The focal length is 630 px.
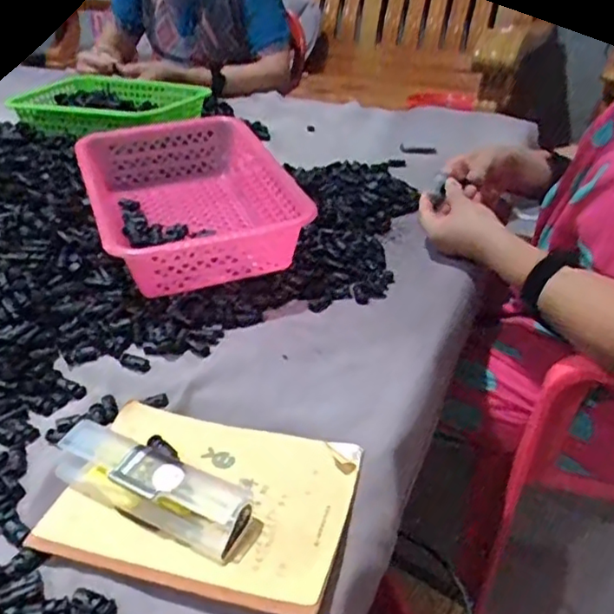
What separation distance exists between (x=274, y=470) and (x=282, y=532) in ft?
0.181

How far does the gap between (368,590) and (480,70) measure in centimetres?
149.7

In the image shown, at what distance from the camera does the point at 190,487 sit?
437mm

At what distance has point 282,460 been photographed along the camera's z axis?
0.496m

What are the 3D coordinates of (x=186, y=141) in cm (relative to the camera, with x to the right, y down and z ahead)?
(-16.0, -21.9, 83.3)

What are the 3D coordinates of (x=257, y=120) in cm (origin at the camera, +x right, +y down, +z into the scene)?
(-9.2, -34.6, 116.4)

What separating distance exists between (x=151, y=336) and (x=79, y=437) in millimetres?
146

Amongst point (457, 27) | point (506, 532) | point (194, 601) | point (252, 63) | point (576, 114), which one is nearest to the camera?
point (194, 601)

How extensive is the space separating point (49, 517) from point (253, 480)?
0.149 meters

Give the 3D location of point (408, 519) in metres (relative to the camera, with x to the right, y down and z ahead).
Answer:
(0.146, 0.306, 0.906)

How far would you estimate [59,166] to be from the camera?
2.566ft

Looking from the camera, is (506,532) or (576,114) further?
(576,114)

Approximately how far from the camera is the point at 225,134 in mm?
826

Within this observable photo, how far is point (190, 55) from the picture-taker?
141.1 centimetres

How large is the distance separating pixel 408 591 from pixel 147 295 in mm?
390

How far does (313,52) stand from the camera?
7.014 feet

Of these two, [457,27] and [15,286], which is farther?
[457,27]

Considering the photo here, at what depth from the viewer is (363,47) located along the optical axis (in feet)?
7.006

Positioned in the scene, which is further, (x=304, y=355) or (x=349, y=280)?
(x=349, y=280)

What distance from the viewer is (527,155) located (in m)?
0.865

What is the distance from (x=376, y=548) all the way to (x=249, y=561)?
9.2cm

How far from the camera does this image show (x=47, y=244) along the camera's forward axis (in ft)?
2.199

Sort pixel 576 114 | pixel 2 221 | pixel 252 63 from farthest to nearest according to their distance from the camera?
pixel 576 114 → pixel 252 63 → pixel 2 221
